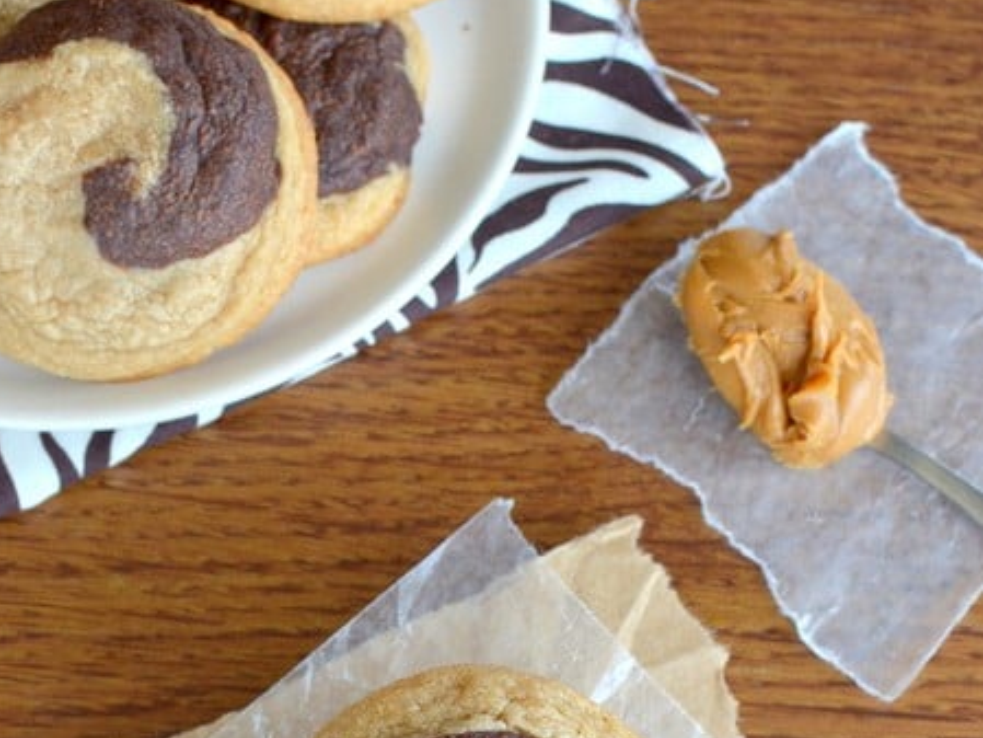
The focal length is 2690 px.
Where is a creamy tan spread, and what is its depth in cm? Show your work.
Location: (784, 347)
Endpoints: (708, 239), (857, 445)
Span in the image = sqrt((857 - 708)^2 + (445 - 239)^2) = 254 px
True span: about 4.7 cm
Depth = focal length * true span / span in the image = 2690 * 4.7 / 254 = 49.8 cm
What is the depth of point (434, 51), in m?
0.51
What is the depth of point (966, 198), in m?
0.54
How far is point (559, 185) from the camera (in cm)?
52.2
